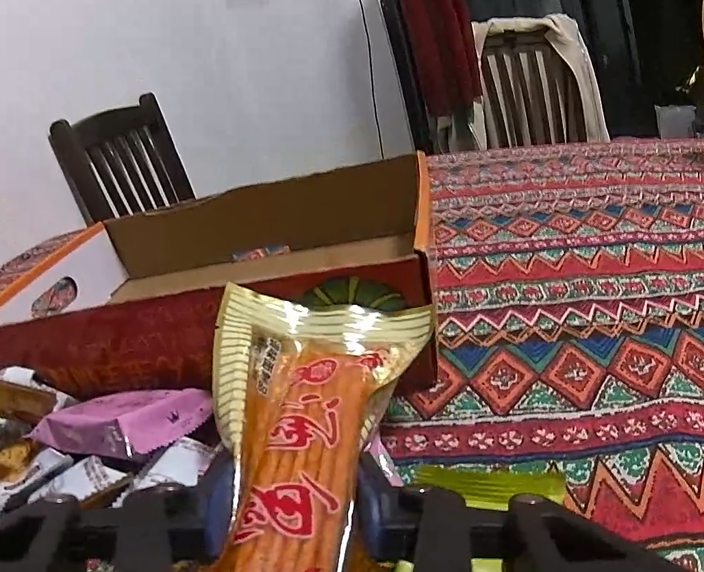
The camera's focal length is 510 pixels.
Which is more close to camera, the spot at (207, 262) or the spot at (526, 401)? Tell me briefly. The spot at (526, 401) is nearer.
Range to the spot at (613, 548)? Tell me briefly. 66 millimeters from the camera.
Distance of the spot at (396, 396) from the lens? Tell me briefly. Maybe 247 millimeters.
